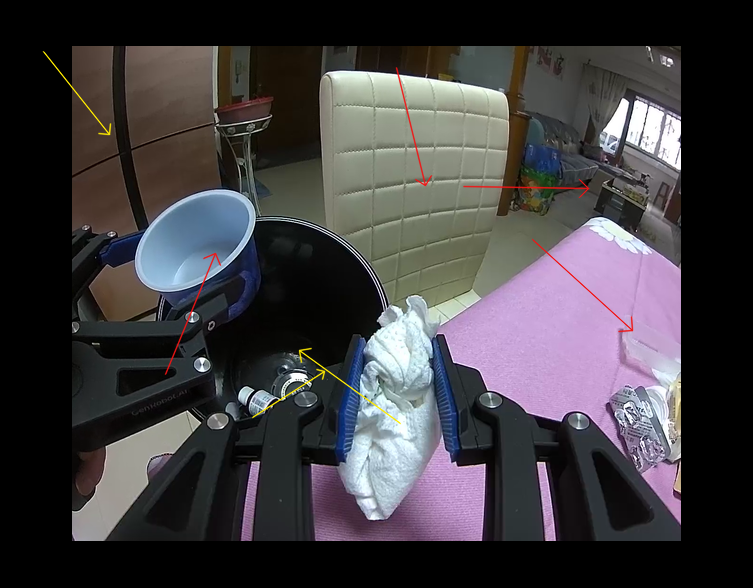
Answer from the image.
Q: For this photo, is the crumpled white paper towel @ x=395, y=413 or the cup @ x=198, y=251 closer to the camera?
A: The crumpled white paper towel
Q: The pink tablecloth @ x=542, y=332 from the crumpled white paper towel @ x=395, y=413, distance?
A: Approx. 0.195m
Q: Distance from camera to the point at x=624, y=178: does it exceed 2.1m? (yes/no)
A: Yes
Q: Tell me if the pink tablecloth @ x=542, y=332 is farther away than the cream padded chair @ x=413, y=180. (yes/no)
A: No
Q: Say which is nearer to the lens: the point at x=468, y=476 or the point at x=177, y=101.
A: The point at x=468, y=476
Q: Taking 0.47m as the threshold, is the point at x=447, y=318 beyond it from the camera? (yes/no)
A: Yes
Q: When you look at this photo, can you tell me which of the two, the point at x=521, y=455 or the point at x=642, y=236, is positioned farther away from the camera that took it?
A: The point at x=642, y=236
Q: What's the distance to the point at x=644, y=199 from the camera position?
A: Approx. 2.027m
